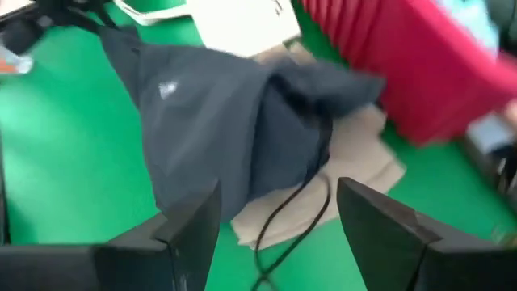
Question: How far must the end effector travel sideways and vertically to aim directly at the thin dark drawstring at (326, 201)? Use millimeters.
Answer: Right: 92 millimetres, down: 161 millimetres.

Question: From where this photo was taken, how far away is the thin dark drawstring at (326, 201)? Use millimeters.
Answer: Approximately 394 millimetres.

